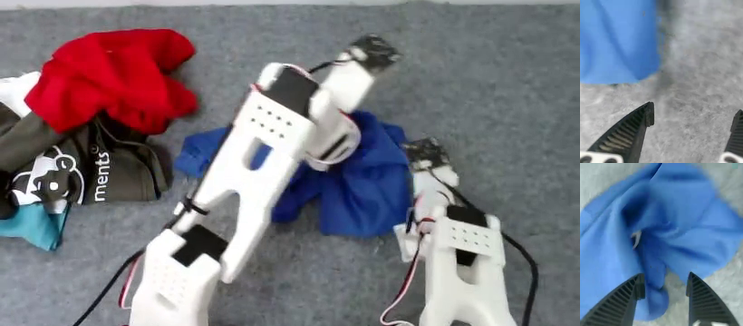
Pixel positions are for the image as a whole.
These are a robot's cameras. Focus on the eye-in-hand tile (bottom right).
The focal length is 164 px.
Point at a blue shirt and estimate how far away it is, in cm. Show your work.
Location: (685, 217)
Opposite edges: (592, 200), (668, 296)
Apparent span = √((668 - 592)² + (296 - 200)²) = 122 px
Physical span ≈ 16.6 cm
Distance = focal length × physical span / apparent span = 164 × 16.6 / 122 = 22.3 cm
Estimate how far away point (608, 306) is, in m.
0.092
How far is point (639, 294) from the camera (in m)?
0.121
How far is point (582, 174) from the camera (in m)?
0.217
